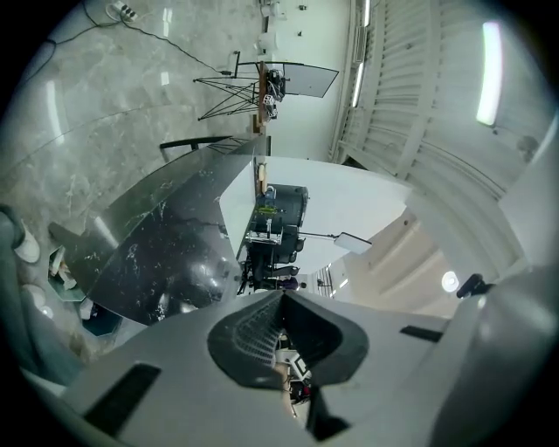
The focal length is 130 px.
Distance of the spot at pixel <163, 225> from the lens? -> 0.15 m
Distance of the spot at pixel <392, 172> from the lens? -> 1.65 m
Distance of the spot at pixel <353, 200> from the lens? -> 1.77 m
